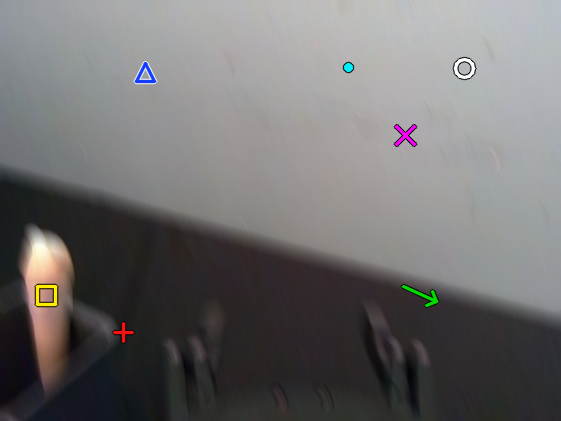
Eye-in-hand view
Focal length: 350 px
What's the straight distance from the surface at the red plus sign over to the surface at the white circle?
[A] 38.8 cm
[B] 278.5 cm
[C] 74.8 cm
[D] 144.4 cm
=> [A] 38.8 cm
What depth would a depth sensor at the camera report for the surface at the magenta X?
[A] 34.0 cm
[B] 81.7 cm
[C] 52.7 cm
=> [A] 34.0 cm
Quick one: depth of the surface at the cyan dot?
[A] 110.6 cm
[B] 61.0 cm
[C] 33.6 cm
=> [C] 33.6 cm
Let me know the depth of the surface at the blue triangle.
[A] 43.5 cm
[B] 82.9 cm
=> [A] 43.5 cm
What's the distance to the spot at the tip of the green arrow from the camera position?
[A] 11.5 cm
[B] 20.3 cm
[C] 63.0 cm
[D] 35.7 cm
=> [D] 35.7 cm
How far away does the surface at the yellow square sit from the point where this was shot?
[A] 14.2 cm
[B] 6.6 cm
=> [A] 14.2 cm
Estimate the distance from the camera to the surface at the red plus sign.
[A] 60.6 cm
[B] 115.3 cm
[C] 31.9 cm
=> [C] 31.9 cm
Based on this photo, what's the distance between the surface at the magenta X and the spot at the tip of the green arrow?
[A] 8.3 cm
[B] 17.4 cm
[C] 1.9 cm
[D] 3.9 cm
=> [B] 17.4 cm
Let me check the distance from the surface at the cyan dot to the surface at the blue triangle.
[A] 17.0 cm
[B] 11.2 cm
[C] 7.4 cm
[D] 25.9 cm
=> [D] 25.9 cm
